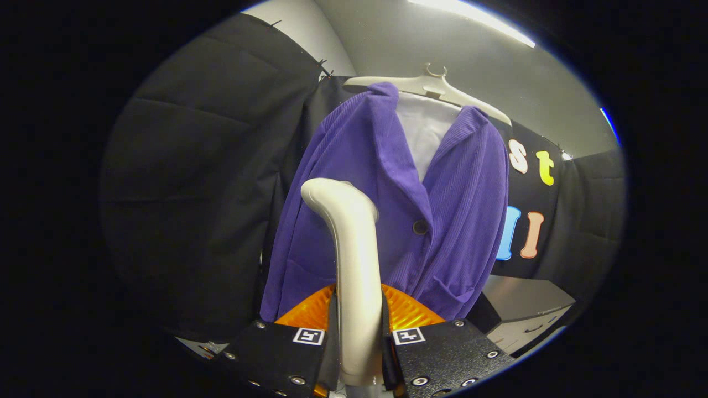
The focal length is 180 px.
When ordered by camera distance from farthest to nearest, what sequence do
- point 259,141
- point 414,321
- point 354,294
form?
point 259,141, point 354,294, point 414,321

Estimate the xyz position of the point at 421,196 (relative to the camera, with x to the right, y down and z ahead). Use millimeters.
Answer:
(75, -13, 213)

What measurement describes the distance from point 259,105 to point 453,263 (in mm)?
888

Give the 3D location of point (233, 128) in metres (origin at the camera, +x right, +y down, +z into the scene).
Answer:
(-0.482, -0.340, 0.507)

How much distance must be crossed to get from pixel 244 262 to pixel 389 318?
2.724 ft

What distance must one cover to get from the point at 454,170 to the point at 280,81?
92.1 centimetres

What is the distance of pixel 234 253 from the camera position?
630 millimetres

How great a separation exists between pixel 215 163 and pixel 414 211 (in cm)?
68.3

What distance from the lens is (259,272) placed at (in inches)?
30.18

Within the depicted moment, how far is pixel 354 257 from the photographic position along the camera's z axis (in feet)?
0.384

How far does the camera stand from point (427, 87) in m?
0.270

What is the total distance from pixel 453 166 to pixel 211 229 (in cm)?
80.0

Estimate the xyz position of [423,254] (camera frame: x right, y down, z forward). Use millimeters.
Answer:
(83, 72, 218)

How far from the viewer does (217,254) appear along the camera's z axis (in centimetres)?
55.5

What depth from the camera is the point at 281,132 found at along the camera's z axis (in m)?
0.752

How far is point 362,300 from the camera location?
0.098 metres

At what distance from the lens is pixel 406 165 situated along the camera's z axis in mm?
228

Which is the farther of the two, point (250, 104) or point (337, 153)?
point (250, 104)

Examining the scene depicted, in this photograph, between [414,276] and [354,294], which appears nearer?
[354,294]

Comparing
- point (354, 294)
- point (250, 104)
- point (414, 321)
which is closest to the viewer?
point (414, 321)

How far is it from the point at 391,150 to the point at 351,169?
0.063m

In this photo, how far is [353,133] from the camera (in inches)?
9.75

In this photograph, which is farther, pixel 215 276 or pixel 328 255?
pixel 215 276
